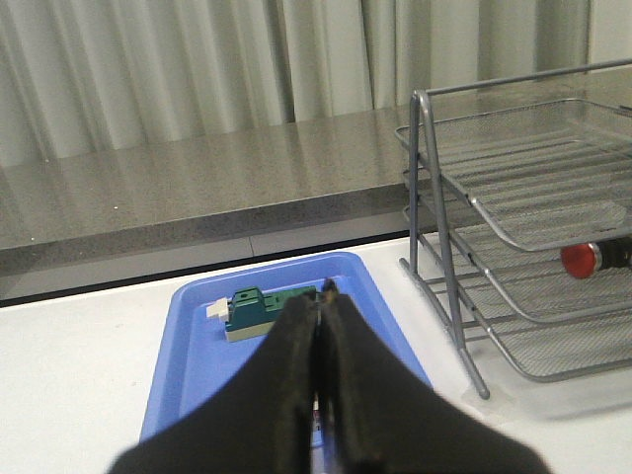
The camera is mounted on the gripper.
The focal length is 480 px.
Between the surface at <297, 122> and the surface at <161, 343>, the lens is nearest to the surface at <161, 343>.
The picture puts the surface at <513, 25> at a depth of 1.3 metres.
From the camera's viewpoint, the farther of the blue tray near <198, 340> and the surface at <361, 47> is the surface at <361, 47>.
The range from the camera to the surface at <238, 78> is 1.3 metres.
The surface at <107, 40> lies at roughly 1.2 metres from the camera.
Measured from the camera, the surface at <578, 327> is 0.5 metres away.
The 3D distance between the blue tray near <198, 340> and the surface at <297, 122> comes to 0.8 metres.
